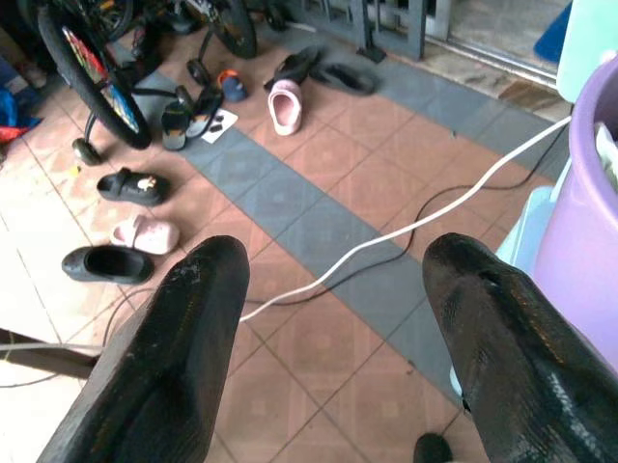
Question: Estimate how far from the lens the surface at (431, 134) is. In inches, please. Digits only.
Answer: 41.9

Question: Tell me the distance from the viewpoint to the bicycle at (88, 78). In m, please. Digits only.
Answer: 0.974

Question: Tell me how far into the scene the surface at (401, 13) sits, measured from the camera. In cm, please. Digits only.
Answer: 114.2

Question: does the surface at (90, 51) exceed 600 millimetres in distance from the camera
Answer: Yes.

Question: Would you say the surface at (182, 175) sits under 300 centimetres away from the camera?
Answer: Yes.

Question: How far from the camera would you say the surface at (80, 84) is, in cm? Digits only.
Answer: 96.4

